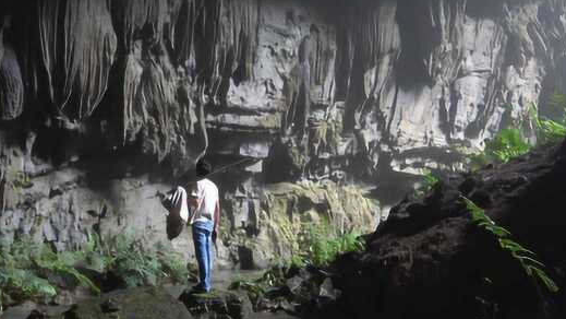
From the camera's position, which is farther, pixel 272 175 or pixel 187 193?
pixel 272 175

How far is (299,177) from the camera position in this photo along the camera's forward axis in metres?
15.6

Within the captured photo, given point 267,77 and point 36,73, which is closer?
point 36,73

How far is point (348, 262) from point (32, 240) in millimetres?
6113

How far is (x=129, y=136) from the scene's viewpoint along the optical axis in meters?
11.1

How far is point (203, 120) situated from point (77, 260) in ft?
14.2

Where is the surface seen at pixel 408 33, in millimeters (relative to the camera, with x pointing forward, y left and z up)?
(16710, -3753, 3776)

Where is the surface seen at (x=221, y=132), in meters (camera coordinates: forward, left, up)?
(13.36, 1.49, 0.65)

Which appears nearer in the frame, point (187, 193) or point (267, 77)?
point (187, 193)

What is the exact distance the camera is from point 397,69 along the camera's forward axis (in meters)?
17.1

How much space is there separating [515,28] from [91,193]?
619 inches

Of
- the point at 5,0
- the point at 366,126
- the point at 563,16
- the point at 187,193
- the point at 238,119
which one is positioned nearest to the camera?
the point at 187,193

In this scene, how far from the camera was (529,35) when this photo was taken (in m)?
20.4

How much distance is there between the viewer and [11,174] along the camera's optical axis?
9791mm

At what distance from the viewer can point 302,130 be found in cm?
1483

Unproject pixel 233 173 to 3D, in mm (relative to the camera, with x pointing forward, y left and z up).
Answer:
(14225, 1279, -355)

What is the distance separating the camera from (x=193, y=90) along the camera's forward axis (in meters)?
12.4

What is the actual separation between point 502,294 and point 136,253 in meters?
7.40

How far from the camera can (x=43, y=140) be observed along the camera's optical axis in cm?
1030

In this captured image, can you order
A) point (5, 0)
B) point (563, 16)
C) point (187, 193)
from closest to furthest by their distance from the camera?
point (187, 193) → point (5, 0) → point (563, 16)

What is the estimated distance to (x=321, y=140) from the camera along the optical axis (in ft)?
50.6

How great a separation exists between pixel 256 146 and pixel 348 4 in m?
4.81

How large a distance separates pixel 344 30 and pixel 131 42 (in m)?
6.56
